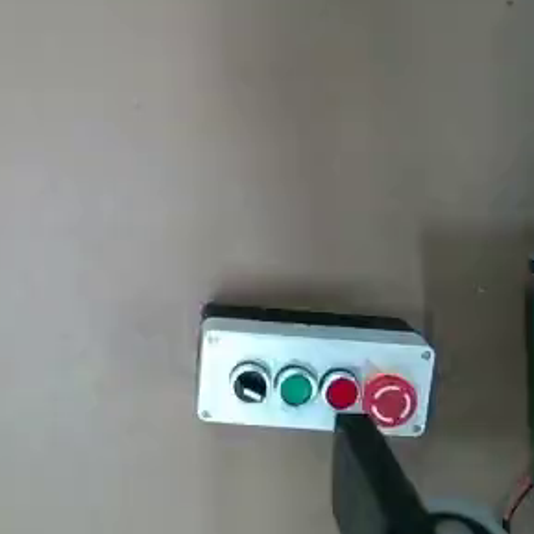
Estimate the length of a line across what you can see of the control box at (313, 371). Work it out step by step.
Real size ≈ 17.3 cm
Opposite edges: (198, 362), (432, 381)
Size in the image = √((432 − 198)² + (381 − 362)²) = 235 px
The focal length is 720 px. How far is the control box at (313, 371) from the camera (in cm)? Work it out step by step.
Depth = focal length × real size ÷ size in the image = 720 × 17.3 ÷ 235 = 53.0 cm
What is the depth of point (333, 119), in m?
0.568
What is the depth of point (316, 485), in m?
0.609
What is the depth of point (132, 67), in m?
0.566
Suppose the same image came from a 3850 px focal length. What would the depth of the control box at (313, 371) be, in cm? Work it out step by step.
Depth = focal length × real size ÷ size in the image = 3850 × 17.3 ÷ 235 = 283.4 cm
